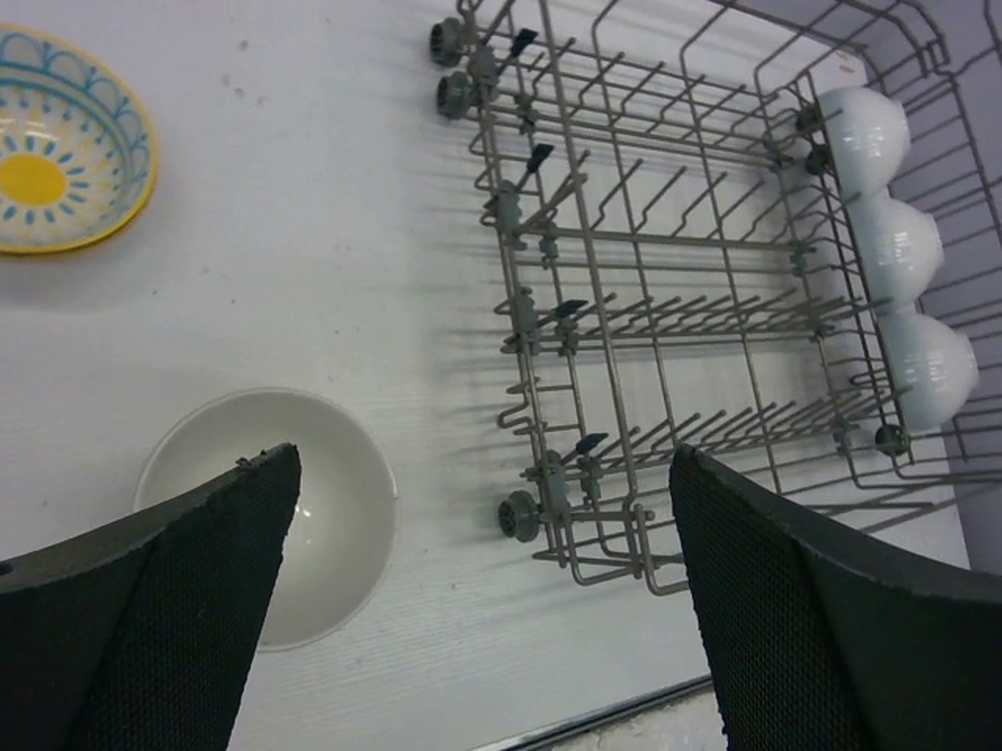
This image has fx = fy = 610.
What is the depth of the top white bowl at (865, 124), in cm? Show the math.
Physical span ~ 10.0 cm
Edge pixels: (857, 88), (883, 188)
Span in pixels = sqrt((883 - 857)**2 + (188 - 88)**2) = 103 px
Depth = focal length * physical span / span in pixels = 610 * 10.0 / 103 = 59.2 cm
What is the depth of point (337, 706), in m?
0.374
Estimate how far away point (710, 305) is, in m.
0.565
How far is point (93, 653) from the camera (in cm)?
7.6
